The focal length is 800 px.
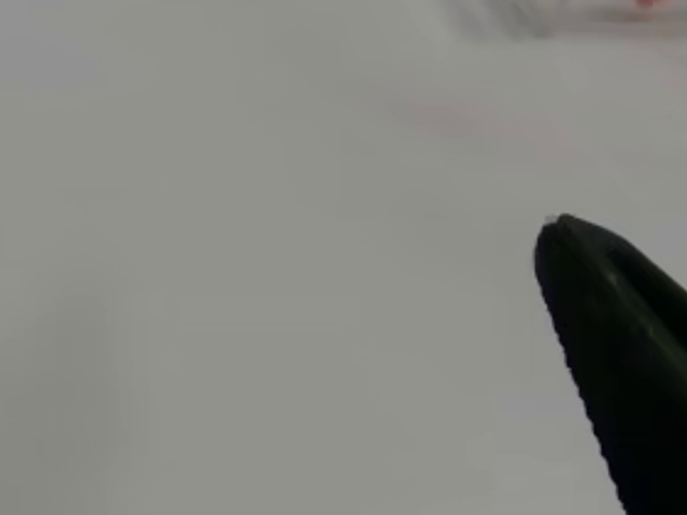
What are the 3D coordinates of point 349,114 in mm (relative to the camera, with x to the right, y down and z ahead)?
(1, -71, 405)

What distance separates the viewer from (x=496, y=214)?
36.2 cm

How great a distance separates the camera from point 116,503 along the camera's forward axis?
23.4 centimetres

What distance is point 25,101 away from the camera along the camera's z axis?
37.9 centimetres

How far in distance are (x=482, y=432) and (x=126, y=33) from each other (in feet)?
0.98

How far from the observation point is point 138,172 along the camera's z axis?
1.149 ft

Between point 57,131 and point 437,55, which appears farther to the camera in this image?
point 437,55

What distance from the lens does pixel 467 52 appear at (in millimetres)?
461

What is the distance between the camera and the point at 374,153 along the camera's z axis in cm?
38.3

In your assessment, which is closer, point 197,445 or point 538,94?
point 197,445

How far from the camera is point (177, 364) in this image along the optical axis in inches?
10.90

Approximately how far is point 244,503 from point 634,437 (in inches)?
6.47

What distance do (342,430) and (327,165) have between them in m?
0.14

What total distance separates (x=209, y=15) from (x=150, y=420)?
0.28 metres

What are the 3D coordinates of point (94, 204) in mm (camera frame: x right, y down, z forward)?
(-107, -23, 331)

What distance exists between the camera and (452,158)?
387 mm

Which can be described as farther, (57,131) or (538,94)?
(538,94)

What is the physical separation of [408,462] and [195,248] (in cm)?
12.0

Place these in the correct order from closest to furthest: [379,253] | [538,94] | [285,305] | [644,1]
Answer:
[285,305] → [379,253] → [538,94] → [644,1]

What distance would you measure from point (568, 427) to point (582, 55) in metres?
0.26

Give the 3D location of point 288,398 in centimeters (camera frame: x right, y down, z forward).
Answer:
(-2.0, 4.8, 27.4)

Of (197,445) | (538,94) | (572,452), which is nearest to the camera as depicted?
(197,445)

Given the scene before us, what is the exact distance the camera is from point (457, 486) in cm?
26.1
